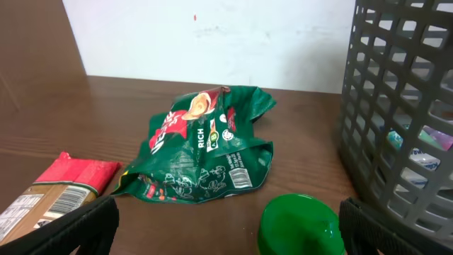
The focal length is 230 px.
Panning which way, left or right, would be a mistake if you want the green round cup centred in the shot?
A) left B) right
A)
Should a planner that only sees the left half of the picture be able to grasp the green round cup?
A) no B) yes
A)
